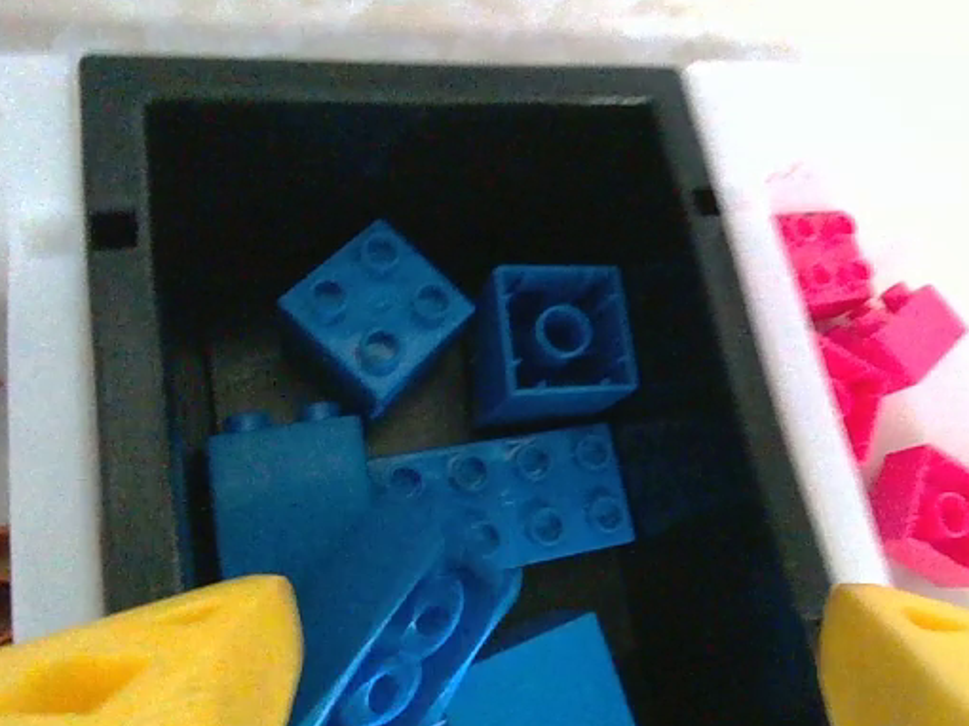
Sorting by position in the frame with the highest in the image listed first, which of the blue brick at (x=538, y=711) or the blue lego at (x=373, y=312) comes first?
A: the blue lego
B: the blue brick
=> A
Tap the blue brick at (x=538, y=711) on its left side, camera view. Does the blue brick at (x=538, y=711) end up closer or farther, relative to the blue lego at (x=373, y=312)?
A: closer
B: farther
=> B
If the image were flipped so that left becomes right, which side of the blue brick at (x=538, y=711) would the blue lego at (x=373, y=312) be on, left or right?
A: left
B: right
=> B
